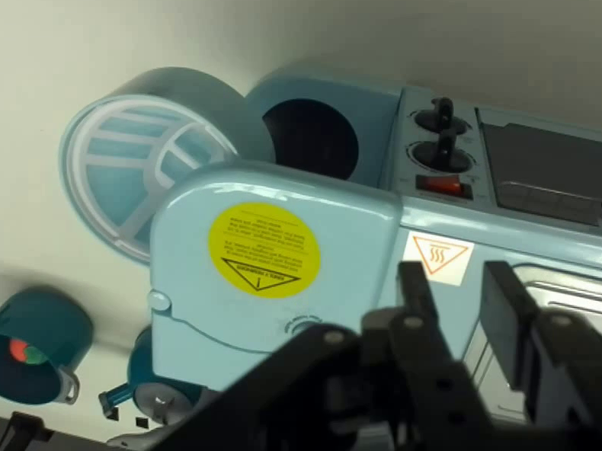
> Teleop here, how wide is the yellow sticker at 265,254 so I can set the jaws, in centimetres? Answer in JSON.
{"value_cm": 6.4}
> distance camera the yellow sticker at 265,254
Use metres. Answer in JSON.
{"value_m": 0.314}
